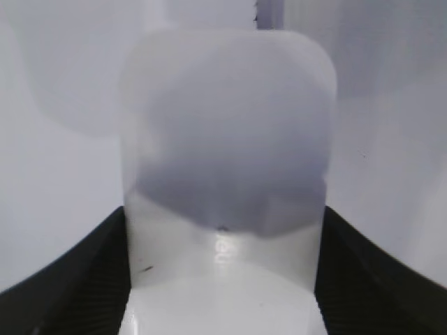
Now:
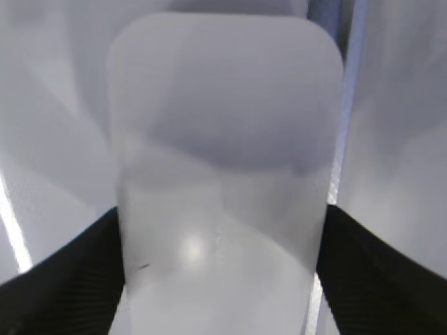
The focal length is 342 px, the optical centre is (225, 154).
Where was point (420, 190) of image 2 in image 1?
[338, 158]
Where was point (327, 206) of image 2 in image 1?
on the gripper
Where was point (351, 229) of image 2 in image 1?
on the gripper
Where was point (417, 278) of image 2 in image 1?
on the gripper
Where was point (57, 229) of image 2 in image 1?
[110, 194]
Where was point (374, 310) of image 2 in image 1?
on the gripper
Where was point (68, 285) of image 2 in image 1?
on the gripper
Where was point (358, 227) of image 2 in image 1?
on the gripper
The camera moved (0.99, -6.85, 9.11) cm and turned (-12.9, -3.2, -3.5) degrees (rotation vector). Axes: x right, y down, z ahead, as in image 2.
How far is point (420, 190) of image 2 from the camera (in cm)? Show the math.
In image 1: (338, 158)
Lens distortion: small
Without the rotation = (338, 158) rotated by (12.9, 3.2, 3.5) degrees = (364, 87)
Parallax in y = 87 - 190 = -103 px
Pixels from centre = 87 - 154 = -67 px
Depth = (focal length * move down - pixels from centre * move ahead) / parallax = (342 * (-6.85) - (-67) * 9.11) / (-103) = (-2342.7 - (-610.37)) / (-103) = -1732.33 / (-103) = 16.8 cm
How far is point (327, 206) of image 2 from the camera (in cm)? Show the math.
In image 1: it moves with the camera, so can't triangulate
Depth by eye ~ 11.4 cm
